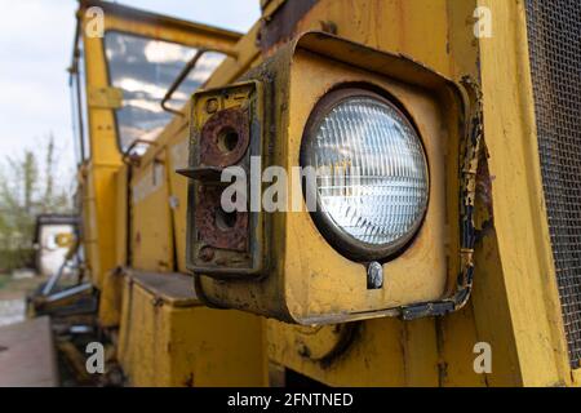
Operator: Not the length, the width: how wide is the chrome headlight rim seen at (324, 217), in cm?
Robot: Maybe 17.6 cm.
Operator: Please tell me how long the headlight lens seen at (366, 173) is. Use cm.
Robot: That's around 17.2 cm.
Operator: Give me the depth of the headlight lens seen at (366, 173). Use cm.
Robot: I'd say 76.2 cm.
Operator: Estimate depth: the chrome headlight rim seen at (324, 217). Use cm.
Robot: Around 74.4 cm.
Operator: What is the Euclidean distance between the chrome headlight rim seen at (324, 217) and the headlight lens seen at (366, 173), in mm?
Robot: Best guess: 63 mm.
